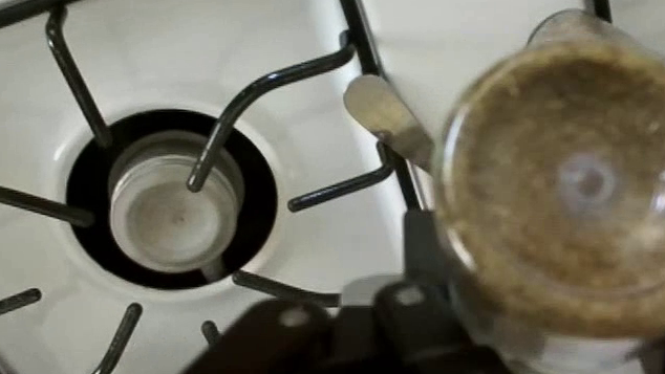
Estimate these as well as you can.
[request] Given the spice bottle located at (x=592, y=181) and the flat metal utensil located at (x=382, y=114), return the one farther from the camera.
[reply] The flat metal utensil.
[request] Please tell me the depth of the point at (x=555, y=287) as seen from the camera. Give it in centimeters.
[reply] Roughly 10.8 centimeters.
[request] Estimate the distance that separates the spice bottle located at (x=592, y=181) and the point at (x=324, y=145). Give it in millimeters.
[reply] Roughly 273 millimeters.
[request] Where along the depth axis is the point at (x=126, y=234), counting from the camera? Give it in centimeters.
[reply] Roughly 37.6 centimeters.
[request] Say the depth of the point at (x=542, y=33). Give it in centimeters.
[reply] Roughly 33.8 centimeters.
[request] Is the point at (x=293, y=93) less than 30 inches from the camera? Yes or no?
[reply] Yes.
